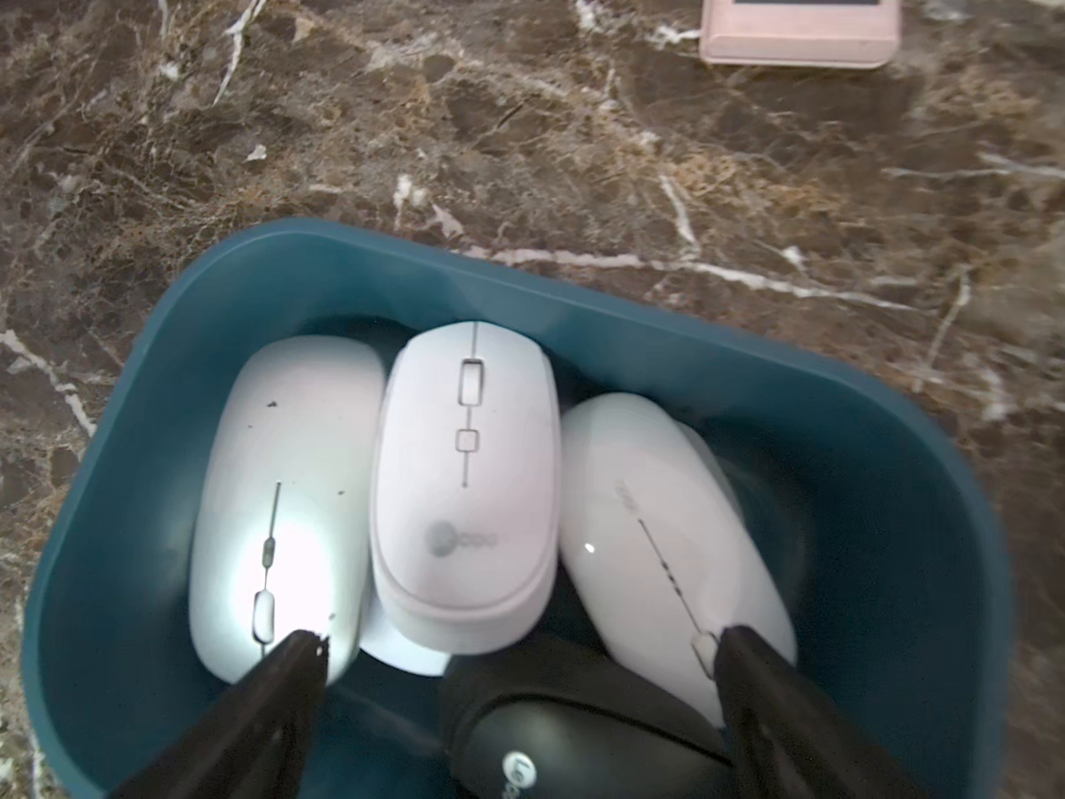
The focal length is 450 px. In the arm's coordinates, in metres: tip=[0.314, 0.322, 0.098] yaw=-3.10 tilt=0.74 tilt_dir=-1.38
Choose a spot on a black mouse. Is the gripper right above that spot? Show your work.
Black mouse: at (556, 725)
Spot straight below the gripper: (534, 621)
Error right in the image ≈ 0.006 m
Error up in the image ≈ -0.025 m
Image right, in the arm's axes = (cos(yaw), sin(yaw)) = (cos(-3.10), sin(-3.10)) = (-0.999, -0.042)
Image up, in the arm's axes = (-sin(yaw), cos(yaw)) = (0.042, -0.999)
Move = error right * image right + error up * image up = 0.006 * (-0.999, -0.042) + (-0.025) * (0.042, -0.999) = (-0.007, 0.025) m
Goal = tip + move = (0.314, 0.322) + (-0.007, 0.025) = (0.307, 0.347) m
Distance to move = sqrt((-0.007)^2 + 0.025^2) = 0.026 m
Lined up (within 0.02 m)? 0.026 >= 0.02, so no
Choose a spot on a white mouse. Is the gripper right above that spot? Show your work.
White mouse: at (662, 561)
Spot straight below the gripper: (534, 621)
Error right in the image ≈ 0.041 m
Error up in the image ≈ 0.015 m
Image right, in the arm's axes = (cos(yaw), sin(yaw)) = (cos(-3.10), sin(-3.10)) = (-0.999, -0.042)
Image up, in the arm's axes = (-sin(yaw), cos(yaw)) = (0.042, -0.999)
Move = error right * image right + error up * image up = 0.041 * (-0.999, -0.042) + 0.015 * (0.042, -0.999) = (-0.040, -0.017) m
Goal = tip + move = (0.314, 0.322) + (-0.040, -0.017) = (0.274, 0.305) m
Distance to move = sqrt((-0.040)^2 + (-0.017)^2) = 0.043 m
Lined up (within 0.02 m)? 0.043 >= 0.02, so no
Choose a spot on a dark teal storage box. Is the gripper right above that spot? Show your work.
Dark teal storage box: at (902, 597)
Spot straight below the gripper: (534, 621)
Error right in the image ≈ 0.106 m
Error up in the image ≈ 0.007 m
Image right, in the arm's axes = (cos(yaw), sin(yaw)) = (cos(-3.10), sin(-3.10)) = (-0.999, -0.042)
Image up, in the arm's axes = (-sin(yaw), cos(yaw)) = (0.042, -0.999)
Move = error right * image right + error up * image up = 0.106 * (-0.999, -0.042) + 0.007 * (0.042, -0.999) = (-0.106, -0.011) m
Goal = tip + move = (0.314, 0.322) + (-0.106, -0.011) = (0.208, 0.311) m
Distance to move = sqrt((-0.106)^2 + (-0.011)^2) = 0.107 m
Lined up (within 0.02 m)? 0.107 >= 0.02, so no
